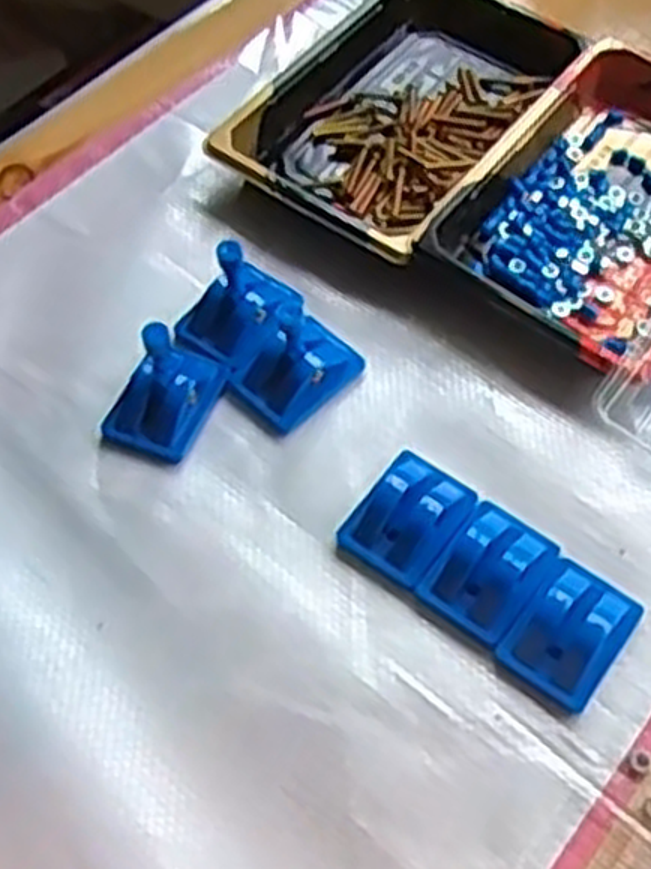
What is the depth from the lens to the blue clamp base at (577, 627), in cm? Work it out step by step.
Edges: (603, 581), (532, 689)
Physical span parallel to the image plane ≈ 4.3 cm
Apparent span = √((603 - 532)² + (689 - 581)²) = 129 px
Focal length ≈ 1110 px
Distance from the camera = focal length × physical span / apparent span = 1110 × 4.3 / 129 = 37.0 cm
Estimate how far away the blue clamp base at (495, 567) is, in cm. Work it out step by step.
Edges: (525, 525), (452, 626)
Physical span parallel to the image plane ≈ 4.3 cm
Apparent span = √((525 - 452)² + (626 - 525)²) = 125 px
Distance from the camera = focal length × physical span / apparent span = 1110 × 4.3 / 125 = 38.2 cm
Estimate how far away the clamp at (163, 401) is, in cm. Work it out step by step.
Edges: (163, 323), (111, 446)
Physical span parallel to the image plane ≈ 4.9 cm
Apparent span = √((163 - 111)² + (446 - 323)²) = 134 px
Distance from the camera = focal length × physical span / apparent span = 1110 × 4.9 / 134 = 40.6 cm
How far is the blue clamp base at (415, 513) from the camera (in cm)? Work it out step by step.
Edges: (441, 470), (367, 568)
Physical span parallel to the image plane ≈ 4.3 cm
Apparent span = √((441 - 367)² + (568 - 470)²) = 123 px
Distance from the camera = focal length × physical span / apparent span = 1110 × 4.3 / 123 = 38.8 cm
